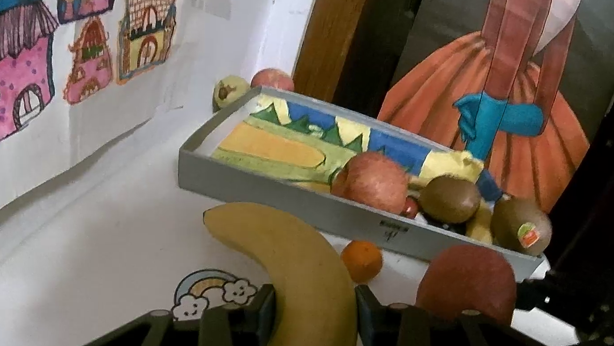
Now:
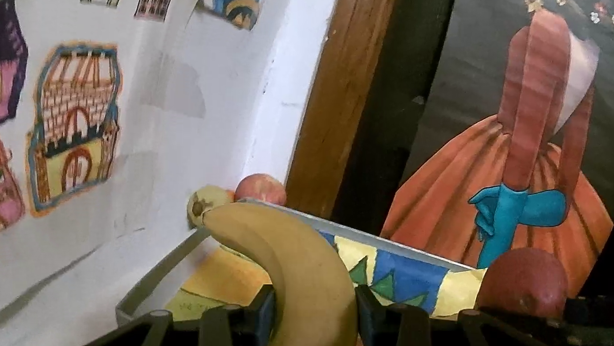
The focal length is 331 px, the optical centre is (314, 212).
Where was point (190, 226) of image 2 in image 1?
[215, 109]
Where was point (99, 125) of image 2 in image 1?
[163, 20]
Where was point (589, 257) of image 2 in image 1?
[565, 170]
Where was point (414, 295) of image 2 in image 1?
[401, 165]
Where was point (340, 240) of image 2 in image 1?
[340, 120]
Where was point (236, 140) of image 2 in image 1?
[251, 41]
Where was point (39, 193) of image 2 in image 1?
[123, 66]
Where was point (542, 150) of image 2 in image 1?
[522, 67]
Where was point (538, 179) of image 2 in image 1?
[517, 92]
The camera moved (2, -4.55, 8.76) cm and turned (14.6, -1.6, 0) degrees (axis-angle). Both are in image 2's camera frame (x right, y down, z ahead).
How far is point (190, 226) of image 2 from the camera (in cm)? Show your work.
Same point in image 1: (215, 109)
Lens distortion: too large to triangulate
Estimated depth ≈ 37.2 cm
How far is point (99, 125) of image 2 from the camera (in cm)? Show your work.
Same point in image 1: (163, 20)
Lens distortion: too large to triangulate
Estimated depth ≈ 18.4 cm
